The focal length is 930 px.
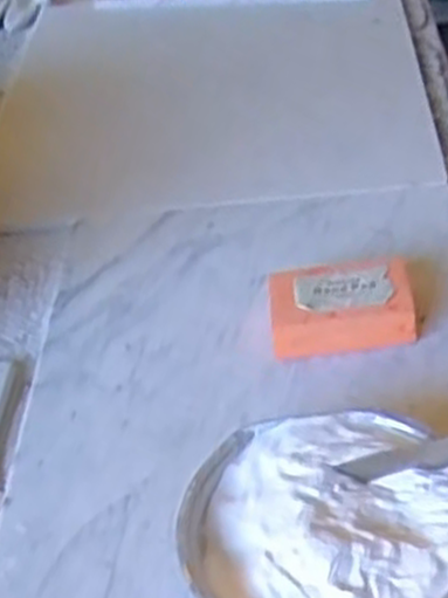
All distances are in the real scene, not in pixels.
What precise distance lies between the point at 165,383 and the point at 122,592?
160mm

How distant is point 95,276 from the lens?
709mm

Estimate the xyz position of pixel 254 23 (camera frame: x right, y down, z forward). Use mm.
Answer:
(34, -271, 976)

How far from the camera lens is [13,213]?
2.597 feet

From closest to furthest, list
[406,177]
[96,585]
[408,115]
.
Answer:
[96,585]
[406,177]
[408,115]

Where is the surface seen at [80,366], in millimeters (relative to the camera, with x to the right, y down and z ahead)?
(-94, 46, 634)

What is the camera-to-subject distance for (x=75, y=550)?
0.51 meters

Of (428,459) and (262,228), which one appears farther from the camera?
(262,228)

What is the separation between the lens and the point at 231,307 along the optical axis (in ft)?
2.17

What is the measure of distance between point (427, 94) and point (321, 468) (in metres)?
0.51

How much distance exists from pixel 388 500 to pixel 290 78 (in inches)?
21.11

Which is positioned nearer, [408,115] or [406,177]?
[406,177]

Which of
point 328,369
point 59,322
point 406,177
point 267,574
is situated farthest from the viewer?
point 406,177

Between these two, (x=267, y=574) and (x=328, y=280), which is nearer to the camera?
(x=267, y=574)

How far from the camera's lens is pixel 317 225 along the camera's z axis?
0.71 meters

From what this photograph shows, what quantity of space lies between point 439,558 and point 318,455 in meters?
0.09

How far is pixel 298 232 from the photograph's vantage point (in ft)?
2.32

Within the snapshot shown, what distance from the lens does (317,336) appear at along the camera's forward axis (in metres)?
0.59

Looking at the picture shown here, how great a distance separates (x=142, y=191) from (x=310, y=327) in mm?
253

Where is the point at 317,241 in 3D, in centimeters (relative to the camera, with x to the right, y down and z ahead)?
(7.0, -4.2, 69.6)

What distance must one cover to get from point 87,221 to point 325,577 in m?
0.43

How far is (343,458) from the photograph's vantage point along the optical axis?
468 millimetres

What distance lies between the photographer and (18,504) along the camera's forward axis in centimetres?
54.1
